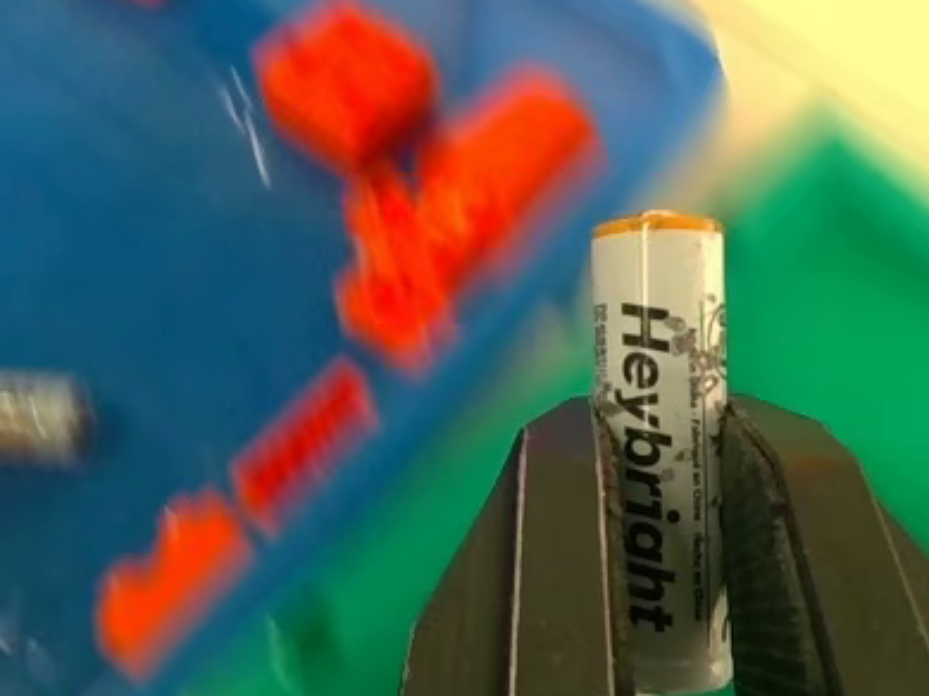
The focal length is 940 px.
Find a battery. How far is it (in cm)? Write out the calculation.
Pixel: (661, 296)
Edge pixels: (657, 213), (665, 692)
Size in the image = √((665 - 657)² + (692 - 213)²) = 479 px
Physical size ≈ 4.6 cm
Distance from the camera = focal length · physical size / size in the image = 940 · 4.6 / 479 = 9.0 cm
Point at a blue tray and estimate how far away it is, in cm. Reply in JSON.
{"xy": [89, 208], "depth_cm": 21.6}
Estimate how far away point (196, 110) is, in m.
0.229
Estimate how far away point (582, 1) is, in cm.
22.6
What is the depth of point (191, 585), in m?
0.162
